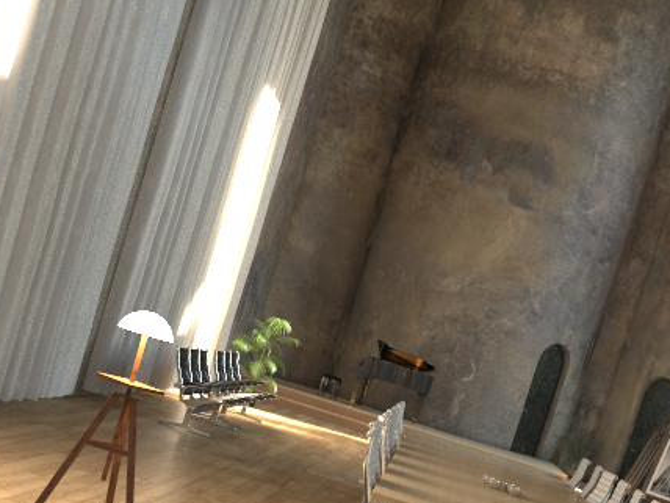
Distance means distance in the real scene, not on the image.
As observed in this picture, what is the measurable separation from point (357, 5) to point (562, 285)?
6.50 m

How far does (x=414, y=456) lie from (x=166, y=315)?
7.85 meters

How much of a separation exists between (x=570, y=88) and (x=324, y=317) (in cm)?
644

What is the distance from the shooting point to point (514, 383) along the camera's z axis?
26.3 metres

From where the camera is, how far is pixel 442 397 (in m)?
26.1

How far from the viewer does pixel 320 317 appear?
2748cm

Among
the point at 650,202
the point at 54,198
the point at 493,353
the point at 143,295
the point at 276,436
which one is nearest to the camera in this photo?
the point at 54,198

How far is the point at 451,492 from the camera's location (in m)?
7.96

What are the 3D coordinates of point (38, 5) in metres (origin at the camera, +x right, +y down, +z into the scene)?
(-2.04, -1.66, 10.26)

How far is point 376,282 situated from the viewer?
27.4 meters

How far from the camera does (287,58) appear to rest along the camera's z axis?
20.7 meters

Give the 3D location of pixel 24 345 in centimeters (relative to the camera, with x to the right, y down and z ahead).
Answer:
(-264, 82, 1207)

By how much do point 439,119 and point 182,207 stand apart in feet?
37.8

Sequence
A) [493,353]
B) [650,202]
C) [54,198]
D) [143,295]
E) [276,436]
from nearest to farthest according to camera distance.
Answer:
[54,198], [143,295], [276,436], [493,353], [650,202]

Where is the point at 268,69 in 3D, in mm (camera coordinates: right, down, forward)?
(-867, -2391, 19459)

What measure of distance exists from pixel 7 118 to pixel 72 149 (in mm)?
1773

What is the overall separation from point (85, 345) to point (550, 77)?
14.6 m

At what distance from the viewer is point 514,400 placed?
26283 mm

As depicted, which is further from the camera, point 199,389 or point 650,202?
point 650,202

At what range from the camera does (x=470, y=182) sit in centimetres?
2658

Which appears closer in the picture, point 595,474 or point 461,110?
point 595,474

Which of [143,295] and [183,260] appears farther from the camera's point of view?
[183,260]

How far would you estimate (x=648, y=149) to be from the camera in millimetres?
27550
